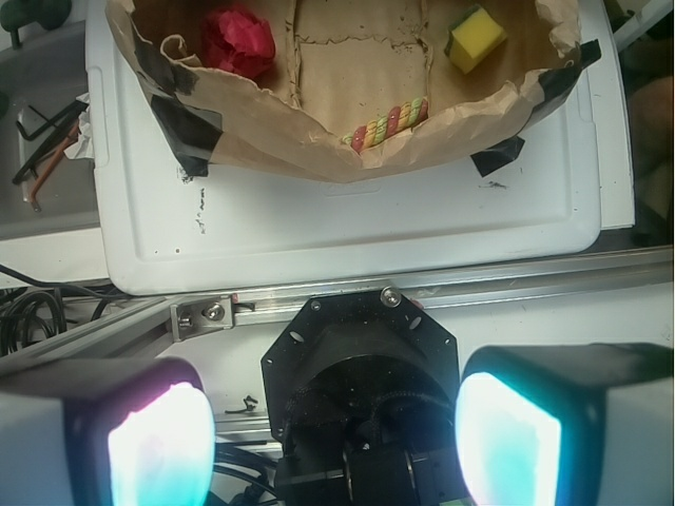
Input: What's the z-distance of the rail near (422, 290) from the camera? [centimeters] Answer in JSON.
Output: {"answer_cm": 26.0}
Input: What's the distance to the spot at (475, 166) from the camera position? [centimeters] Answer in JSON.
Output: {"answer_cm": 25.0}
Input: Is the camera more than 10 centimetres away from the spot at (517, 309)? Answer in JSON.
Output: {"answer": true}
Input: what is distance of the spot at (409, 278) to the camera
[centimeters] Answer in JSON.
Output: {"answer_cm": 25.8}
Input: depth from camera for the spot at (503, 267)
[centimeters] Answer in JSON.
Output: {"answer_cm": 25.5}
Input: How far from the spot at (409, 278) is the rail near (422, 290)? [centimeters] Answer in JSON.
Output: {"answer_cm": 1.4}
